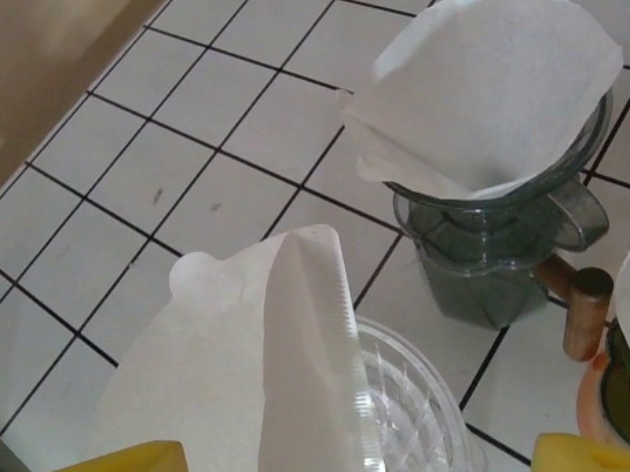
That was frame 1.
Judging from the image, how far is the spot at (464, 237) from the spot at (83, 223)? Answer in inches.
14.9
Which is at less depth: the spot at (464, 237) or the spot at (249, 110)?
spot at (464, 237)
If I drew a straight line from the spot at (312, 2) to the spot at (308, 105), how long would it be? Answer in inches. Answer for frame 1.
5.3
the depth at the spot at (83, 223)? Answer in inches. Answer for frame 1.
20.4
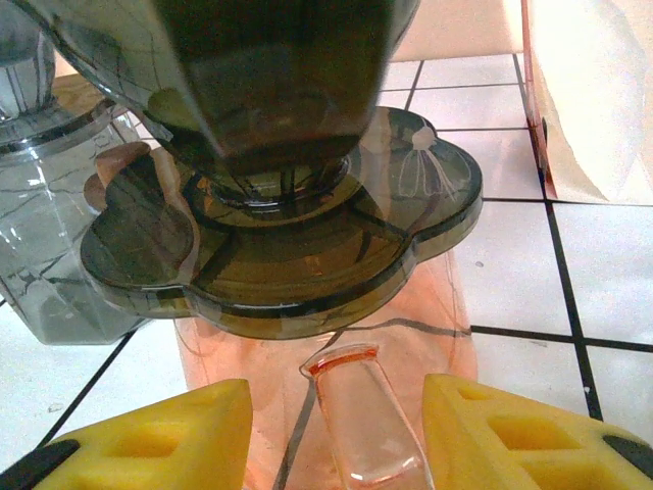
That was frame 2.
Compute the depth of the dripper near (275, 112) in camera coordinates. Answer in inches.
2.5
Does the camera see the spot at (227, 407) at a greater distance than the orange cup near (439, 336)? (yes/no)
No.
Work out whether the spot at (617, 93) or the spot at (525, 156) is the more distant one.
spot at (525, 156)
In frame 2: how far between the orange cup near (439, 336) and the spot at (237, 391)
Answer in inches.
4.2
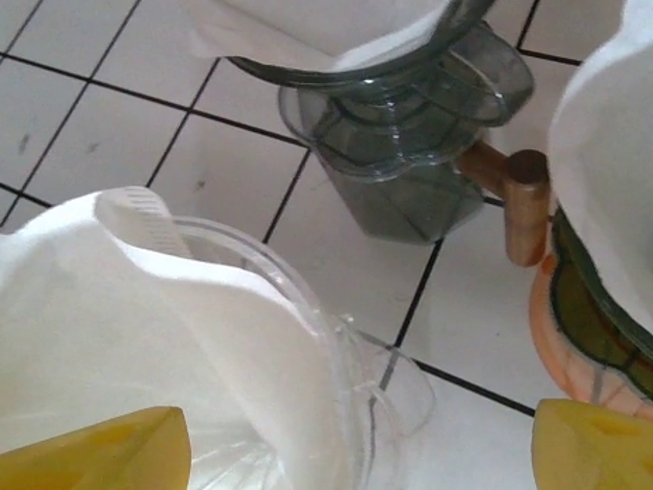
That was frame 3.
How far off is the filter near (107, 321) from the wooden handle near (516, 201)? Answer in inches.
6.3
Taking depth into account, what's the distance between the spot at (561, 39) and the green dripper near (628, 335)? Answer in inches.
10.5
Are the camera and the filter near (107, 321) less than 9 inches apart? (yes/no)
Yes.
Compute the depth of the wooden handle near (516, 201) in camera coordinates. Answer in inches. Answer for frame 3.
8.8
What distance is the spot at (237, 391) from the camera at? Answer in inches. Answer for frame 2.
3.3
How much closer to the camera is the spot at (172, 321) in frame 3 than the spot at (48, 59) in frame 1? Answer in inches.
19.3
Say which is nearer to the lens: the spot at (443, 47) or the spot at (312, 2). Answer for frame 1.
spot at (443, 47)
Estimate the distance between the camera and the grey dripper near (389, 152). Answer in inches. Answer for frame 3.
9.0
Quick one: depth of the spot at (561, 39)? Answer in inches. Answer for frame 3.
13.0
